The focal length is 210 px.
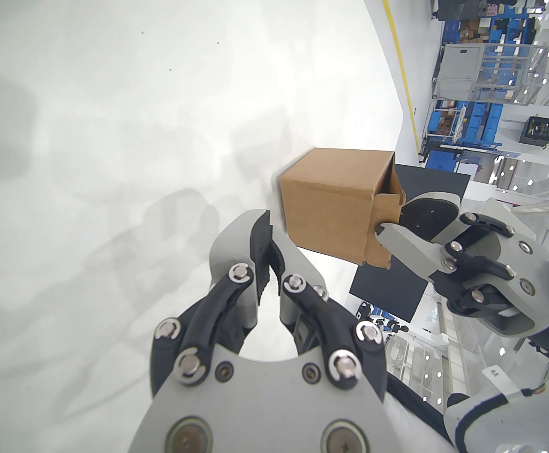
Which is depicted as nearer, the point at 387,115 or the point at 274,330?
the point at 274,330

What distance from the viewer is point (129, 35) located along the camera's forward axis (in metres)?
0.085

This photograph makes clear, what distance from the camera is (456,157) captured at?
5239 millimetres

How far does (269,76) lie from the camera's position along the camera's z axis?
0.154m

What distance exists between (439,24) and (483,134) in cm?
306.6

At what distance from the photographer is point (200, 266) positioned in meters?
0.158

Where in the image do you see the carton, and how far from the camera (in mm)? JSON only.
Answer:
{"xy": [330, 206], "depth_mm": 174}

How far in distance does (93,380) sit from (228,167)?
0.164 meters

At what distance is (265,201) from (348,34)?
215 millimetres

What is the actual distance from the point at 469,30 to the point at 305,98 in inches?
276.50

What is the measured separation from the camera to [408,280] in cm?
99.0

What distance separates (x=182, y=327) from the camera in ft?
0.224

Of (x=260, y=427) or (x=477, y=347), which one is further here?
(x=477, y=347)

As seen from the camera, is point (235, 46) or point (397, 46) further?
point (397, 46)

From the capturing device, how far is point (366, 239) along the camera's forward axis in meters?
0.175

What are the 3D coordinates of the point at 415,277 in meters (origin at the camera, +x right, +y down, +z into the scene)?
(0.720, 0.235, 0.972)

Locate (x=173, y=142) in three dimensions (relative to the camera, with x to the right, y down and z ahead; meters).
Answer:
(-0.055, -0.050, 0.116)

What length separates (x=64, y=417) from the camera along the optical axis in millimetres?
106
